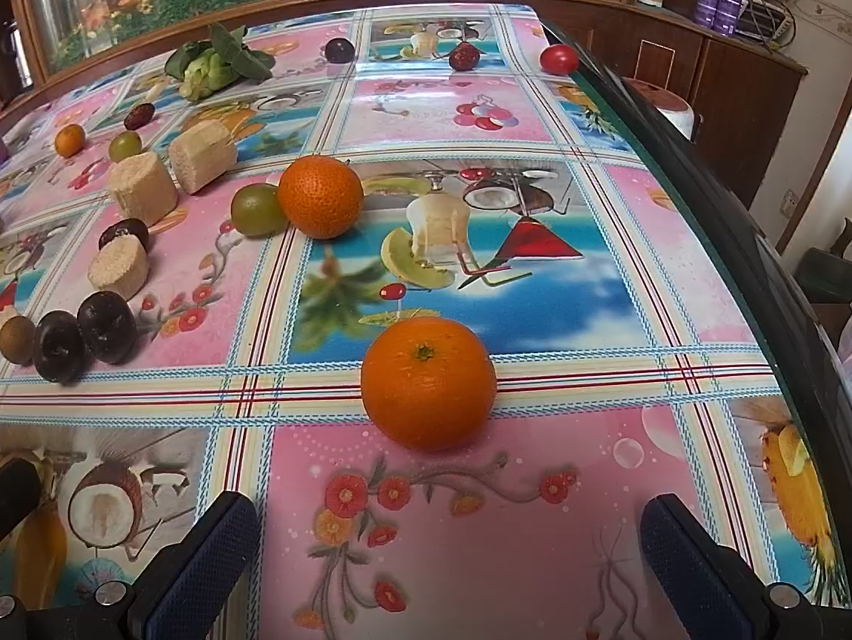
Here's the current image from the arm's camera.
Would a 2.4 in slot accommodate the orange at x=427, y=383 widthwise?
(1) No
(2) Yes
2

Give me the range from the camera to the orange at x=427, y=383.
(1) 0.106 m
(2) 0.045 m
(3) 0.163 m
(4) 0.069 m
1

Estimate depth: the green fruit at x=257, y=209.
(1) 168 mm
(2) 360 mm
1

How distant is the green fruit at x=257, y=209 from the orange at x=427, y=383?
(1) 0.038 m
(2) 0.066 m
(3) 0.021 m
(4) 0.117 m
4

